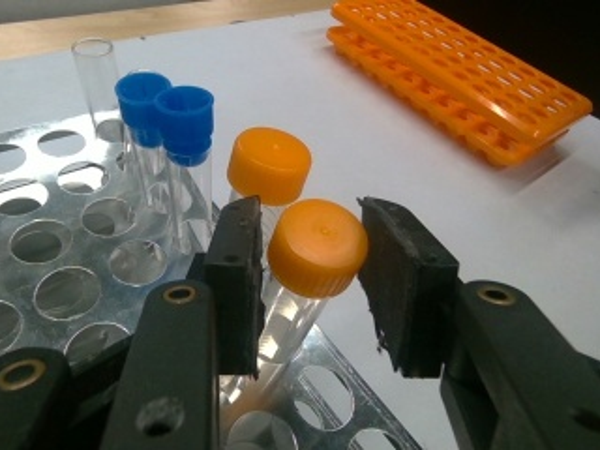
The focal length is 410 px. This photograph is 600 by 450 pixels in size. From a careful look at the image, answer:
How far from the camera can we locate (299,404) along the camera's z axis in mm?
118

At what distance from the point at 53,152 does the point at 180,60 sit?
0.796ft

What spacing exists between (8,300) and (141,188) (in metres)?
0.061

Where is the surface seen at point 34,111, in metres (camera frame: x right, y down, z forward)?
(-0.189, -0.081, 0.273)

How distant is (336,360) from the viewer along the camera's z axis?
13.0cm

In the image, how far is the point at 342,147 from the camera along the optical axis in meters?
0.335

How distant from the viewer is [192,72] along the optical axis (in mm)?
357

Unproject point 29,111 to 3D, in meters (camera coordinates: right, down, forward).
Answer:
(-0.192, -0.080, 0.271)

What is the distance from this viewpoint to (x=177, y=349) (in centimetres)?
5.7

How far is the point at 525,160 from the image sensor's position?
0.393 meters

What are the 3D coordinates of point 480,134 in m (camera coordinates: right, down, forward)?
(0.156, -0.079, 0.365)

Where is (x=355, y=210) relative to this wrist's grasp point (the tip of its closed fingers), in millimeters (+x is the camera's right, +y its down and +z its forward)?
(36, -16, 175)

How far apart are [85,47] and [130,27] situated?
0.328m

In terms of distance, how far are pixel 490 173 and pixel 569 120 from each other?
0.081 m

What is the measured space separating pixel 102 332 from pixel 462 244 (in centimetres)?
24.8

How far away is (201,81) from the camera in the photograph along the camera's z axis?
0.349 m

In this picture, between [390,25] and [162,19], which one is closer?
[390,25]

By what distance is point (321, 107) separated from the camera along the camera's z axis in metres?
0.369

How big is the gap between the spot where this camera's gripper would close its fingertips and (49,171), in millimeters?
108

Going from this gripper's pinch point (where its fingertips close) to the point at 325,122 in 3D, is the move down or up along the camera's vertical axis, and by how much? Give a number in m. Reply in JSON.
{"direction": "up", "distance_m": 0.095}

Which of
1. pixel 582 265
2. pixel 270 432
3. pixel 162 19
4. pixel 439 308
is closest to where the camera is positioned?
pixel 439 308

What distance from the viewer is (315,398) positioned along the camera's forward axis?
12.0cm

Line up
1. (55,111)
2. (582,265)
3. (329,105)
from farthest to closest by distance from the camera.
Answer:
(329,105)
(582,265)
(55,111)

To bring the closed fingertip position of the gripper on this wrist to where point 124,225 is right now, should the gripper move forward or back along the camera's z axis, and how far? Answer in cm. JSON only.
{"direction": "forward", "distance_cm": 2.8}

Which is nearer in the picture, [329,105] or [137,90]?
[137,90]

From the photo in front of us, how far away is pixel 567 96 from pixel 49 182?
0.438 meters

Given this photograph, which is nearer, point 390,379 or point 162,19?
point 390,379
